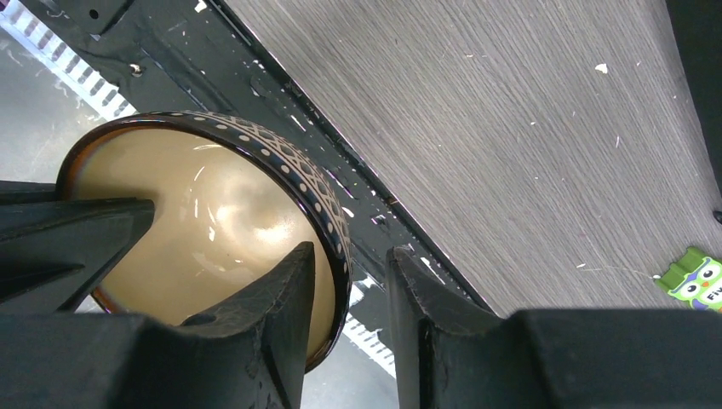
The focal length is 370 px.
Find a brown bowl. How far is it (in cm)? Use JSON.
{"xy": [237, 187], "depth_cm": 15.8}
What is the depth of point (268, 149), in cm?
11.1
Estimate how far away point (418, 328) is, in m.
0.08
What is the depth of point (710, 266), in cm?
34.0
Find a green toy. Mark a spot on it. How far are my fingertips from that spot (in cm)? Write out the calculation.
Where the fingertips would meet: pixel (349, 254), depth ≈ 14.9 cm
Green toy: pixel (690, 281), depth ≈ 34.7 cm
Ahead = object depth - fingertip depth = 34.7 - 14.9 = 19.8 cm
Right of the fingertips ≈ 32.1 cm
Down from the fingertips ≈ 5.1 cm
Straight-line distance = √(ahead² + right² + down²) = √(19.8² + 32.1² + 5.1²) = 38.1 cm
